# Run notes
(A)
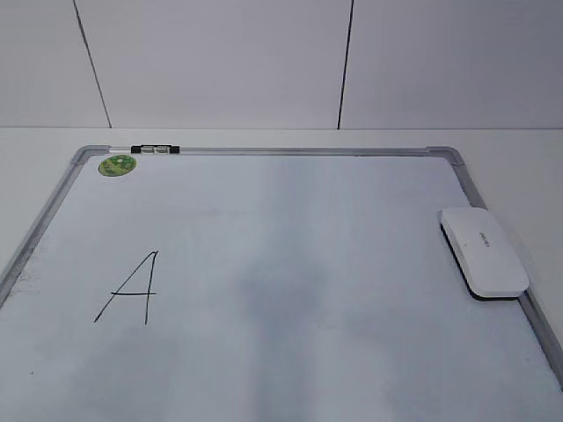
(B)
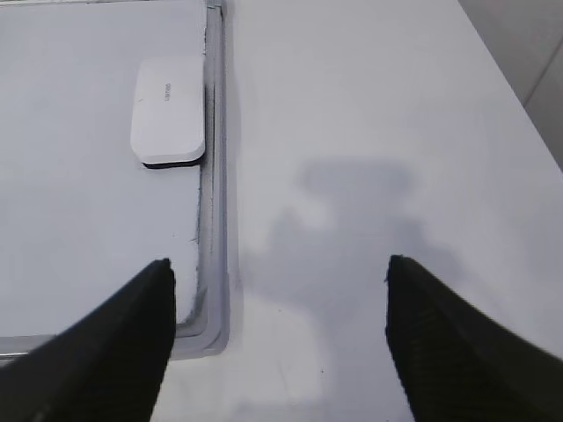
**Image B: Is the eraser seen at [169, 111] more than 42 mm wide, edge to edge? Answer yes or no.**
Yes

